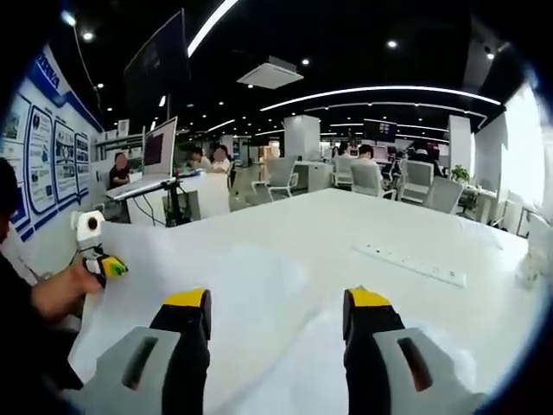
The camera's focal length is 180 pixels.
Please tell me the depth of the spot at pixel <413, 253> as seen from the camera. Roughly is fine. I'd say 0.34 metres.
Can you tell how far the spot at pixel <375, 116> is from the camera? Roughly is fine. Close to 5.03 metres.
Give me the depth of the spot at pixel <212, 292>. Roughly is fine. The camera is 0.26 metres from the spot at pixel <212, 292>.
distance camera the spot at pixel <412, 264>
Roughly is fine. It's roughly 0.30 metres from the lens.
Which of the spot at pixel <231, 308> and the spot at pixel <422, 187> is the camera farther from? It's the spot at pixel <422, 187>.
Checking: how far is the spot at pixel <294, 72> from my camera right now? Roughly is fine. It's roughly 2.57 metres from the lens.
